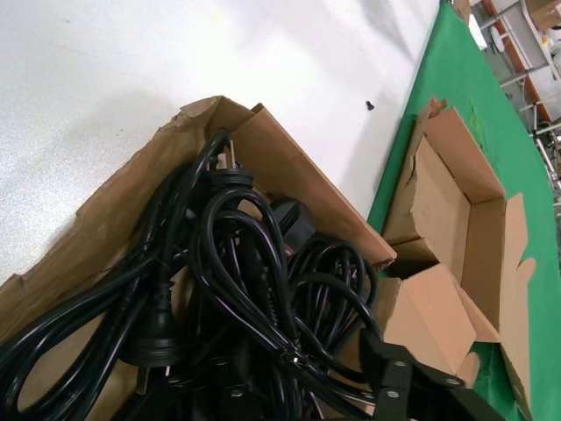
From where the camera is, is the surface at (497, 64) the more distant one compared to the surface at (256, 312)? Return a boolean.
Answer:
true
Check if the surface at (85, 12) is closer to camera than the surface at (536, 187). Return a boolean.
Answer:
true
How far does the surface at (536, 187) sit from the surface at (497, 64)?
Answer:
4135mm
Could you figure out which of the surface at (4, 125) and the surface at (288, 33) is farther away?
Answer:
the surface at (288, 33)
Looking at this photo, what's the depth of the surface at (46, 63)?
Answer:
208mm
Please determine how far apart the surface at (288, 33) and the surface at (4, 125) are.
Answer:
283mm
